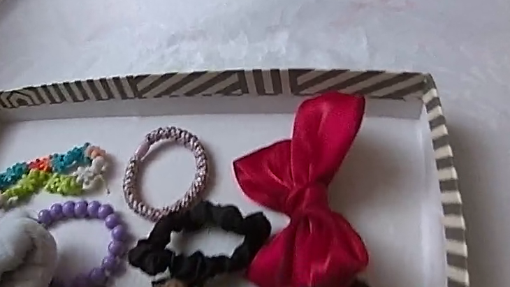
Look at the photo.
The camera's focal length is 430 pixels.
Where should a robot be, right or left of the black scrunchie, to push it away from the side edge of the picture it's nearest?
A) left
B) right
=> A
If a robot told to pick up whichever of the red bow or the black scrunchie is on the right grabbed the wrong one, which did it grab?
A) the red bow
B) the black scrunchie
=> B
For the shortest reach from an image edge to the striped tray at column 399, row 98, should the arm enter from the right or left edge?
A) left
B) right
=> B
